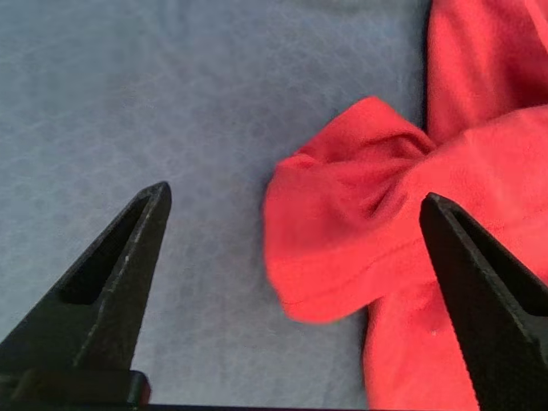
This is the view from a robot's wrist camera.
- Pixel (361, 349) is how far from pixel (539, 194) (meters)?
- 0.113m.
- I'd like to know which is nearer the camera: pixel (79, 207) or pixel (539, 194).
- Pixel (79, 207).
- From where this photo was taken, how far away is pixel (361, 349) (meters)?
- 0.199m.
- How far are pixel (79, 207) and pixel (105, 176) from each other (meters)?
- 0.016m.
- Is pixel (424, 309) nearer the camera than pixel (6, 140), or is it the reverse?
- Pixel (6, 140).
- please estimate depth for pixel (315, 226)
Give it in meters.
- 0.156m.
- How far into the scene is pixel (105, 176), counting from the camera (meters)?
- 0.140m.
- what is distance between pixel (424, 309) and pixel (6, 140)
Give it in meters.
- 0.195m.
